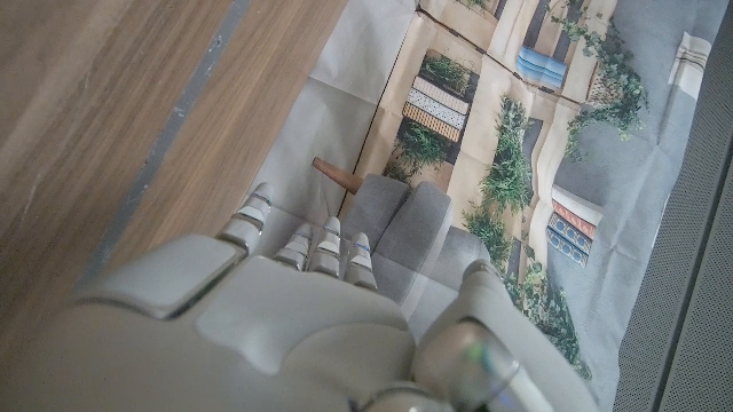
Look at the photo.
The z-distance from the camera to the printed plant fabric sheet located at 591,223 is 594 millimetres.
